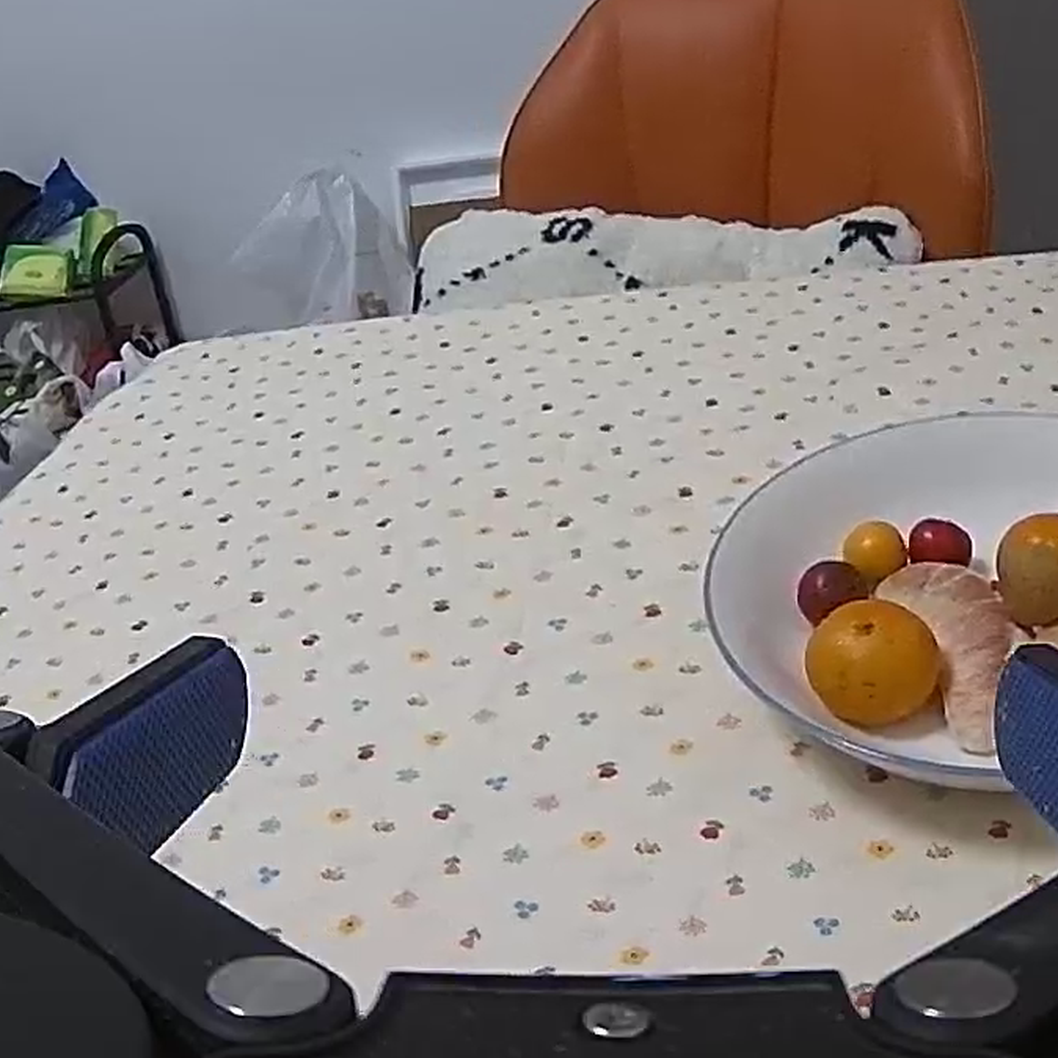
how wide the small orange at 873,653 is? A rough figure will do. Around 0.04 m
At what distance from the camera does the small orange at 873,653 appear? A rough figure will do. Around 0.36 m
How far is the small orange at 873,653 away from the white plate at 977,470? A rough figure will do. Around 0.13 m
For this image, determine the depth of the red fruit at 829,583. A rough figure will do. Around 0.41 m
